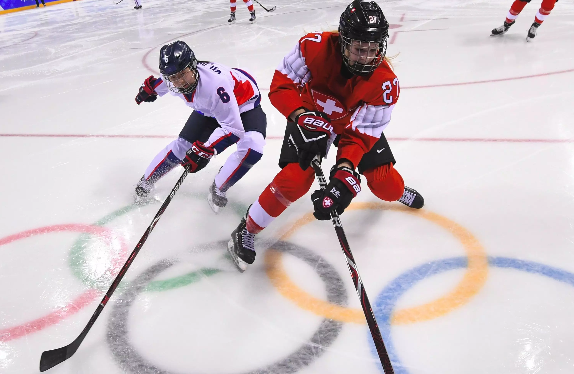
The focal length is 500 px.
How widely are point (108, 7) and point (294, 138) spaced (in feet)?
46.4

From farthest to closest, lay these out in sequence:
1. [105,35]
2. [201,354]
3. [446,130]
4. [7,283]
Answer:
1. [105,35]
2. [446,130]
3. [7,283]
4. [201,354]

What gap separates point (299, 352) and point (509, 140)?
2.34 metres

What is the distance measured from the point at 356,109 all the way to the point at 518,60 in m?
3.91

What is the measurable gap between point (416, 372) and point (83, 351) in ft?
3.72

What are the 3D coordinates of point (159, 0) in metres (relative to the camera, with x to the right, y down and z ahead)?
(-3.91, -5.65, 15.27)

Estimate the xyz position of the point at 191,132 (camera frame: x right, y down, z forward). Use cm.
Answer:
(-56, -31, 289)

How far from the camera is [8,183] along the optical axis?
10.4 ft

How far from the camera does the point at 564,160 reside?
2.99 meters

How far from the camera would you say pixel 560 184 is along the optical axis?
2716 mm

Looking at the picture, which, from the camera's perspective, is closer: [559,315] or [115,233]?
[559,315]

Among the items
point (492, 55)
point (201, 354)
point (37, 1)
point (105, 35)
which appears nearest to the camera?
point (201, 354)

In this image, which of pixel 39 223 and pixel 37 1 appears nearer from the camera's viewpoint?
pixel 39 223

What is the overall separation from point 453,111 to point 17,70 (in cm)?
580

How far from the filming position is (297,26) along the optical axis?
27.4ft

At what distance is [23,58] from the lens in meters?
7.60

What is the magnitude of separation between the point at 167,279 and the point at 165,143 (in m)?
1.86

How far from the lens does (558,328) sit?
1.71 m

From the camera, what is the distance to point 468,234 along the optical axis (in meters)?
2.31

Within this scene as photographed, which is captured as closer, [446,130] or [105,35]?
[446,130]

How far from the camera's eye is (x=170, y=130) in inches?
157

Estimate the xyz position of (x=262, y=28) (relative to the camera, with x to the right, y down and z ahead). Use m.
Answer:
(-0.43, -2.67, 8.57)

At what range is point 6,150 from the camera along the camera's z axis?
3.79 metres
